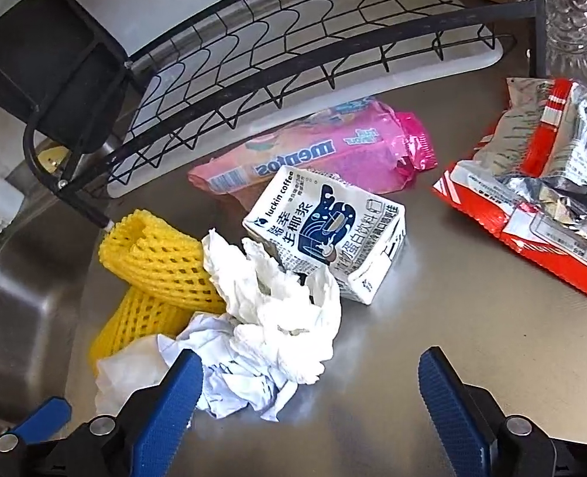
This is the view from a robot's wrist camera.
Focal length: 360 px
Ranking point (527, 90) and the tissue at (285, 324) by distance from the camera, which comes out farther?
point (527, 90)
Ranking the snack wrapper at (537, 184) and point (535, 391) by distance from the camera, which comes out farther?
the snack wrapper at (537, 184)
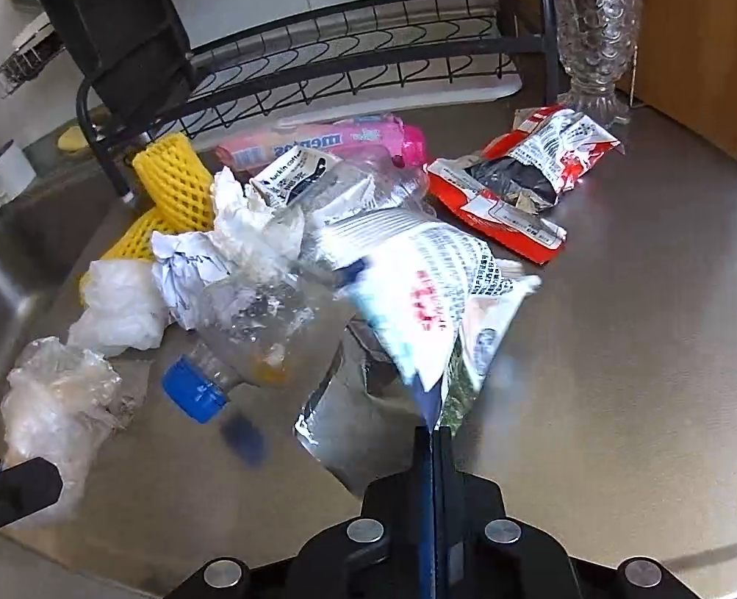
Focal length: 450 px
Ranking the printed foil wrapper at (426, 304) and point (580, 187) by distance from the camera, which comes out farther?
point (580, 187)
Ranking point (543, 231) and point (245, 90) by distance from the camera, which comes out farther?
point (245, 90)
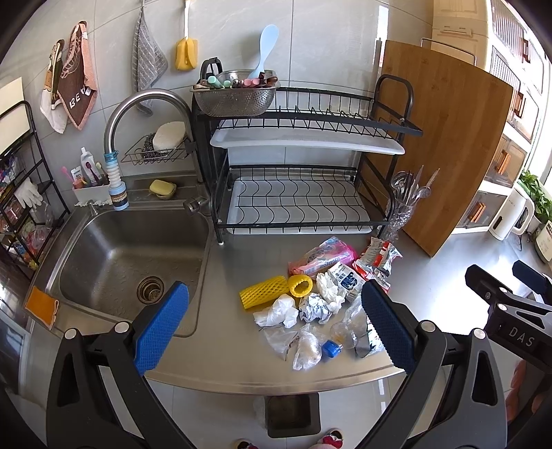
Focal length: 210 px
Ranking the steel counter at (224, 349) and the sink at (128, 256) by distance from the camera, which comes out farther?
the sink
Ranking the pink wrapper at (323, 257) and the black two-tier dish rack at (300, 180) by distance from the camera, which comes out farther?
the black two-tier dish rack
